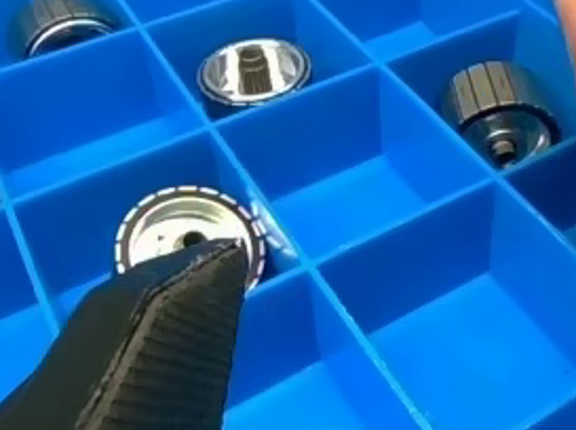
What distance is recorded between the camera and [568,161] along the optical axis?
0.682 feet

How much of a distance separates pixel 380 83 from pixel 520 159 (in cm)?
4.4

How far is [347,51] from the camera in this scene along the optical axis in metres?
0.24

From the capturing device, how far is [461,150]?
207 mm

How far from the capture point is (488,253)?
0.21m

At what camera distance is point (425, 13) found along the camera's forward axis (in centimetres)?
28.9

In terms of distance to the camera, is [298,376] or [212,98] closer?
[298,376]

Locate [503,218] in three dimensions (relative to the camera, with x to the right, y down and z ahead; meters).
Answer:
(0.052, 0.001, 0.200)

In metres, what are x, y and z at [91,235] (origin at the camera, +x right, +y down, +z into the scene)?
(-0.048, 0.005, 0.224)

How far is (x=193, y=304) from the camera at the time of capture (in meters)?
0.09

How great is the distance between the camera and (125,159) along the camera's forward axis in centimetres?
21.7

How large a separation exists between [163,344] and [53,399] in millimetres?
12

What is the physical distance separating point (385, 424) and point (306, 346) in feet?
0.10

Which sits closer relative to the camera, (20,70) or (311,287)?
(311,287)

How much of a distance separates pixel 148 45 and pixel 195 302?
169mm

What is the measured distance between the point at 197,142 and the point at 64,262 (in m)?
0.04

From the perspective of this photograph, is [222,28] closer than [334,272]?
No

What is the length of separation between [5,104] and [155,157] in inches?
2.24

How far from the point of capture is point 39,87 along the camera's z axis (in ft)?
0.82

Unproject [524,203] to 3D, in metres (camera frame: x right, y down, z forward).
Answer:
(0.055, -0.002, 0.190)

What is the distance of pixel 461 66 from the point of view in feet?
0.81
